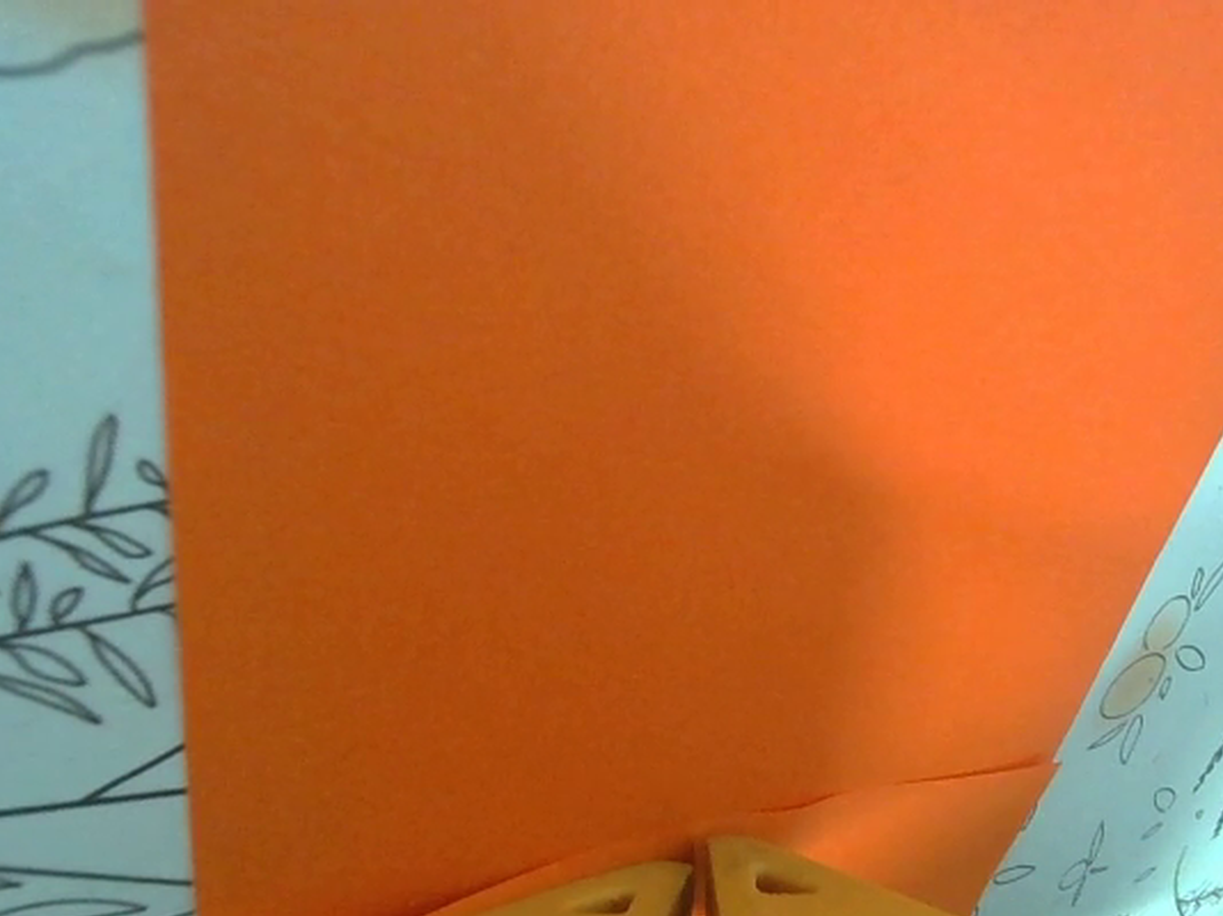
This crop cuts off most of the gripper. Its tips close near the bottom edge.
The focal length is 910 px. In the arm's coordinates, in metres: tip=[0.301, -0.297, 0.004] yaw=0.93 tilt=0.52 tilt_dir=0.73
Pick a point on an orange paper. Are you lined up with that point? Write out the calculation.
Orange paper: pixel (701, 401)
Where the gripper would land: (686, 885)
Offset right in the image ≈ 0.001 m
Offset up in the image ≈ 0.054 m
Image right, in the arm's axes = (cos(yaw), sin(yaw)) = (cos(0.93), sin(0.93)) = (0.598, 0.802)
Image up, in the arm's axes = (-sin(yaw), cos(yaw)) = (-0.802, 0.598)
Move = offset right × image right + offset up × image up = 0.001 × (0.598, 0.802) + 0.054 × (-0.802, 0.598) = (-0.043, 0.033) m
Target = tip + move = (0.301, -0.297) + (-0.043, 0.033) = (0.258, -0.264) m
Distance to move = √((-0.043)² + 0.033²) = 0.054 m
Lined up (within 0.02 m)? 0.054 ≥ 0.02, so no
